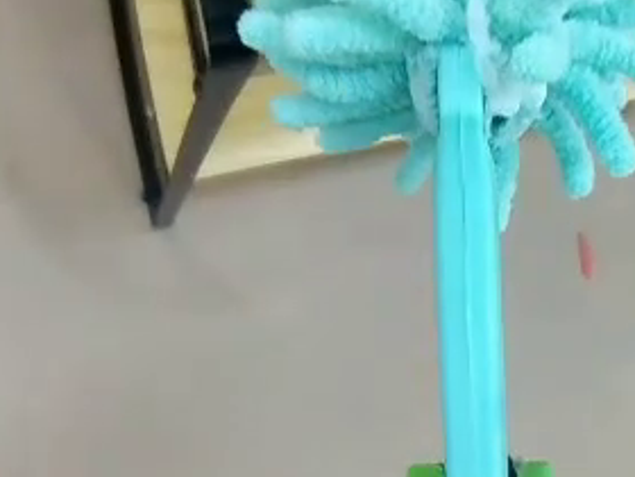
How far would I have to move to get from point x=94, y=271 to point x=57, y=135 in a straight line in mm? 90 mm
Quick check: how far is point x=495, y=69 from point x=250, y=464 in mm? 436 mm
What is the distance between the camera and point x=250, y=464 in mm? 521 mm
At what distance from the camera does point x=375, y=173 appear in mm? 560 mm
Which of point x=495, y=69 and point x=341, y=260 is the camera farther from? point x=341, y=260
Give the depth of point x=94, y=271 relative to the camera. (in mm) 509 mm
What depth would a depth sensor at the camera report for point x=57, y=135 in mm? 511 mm
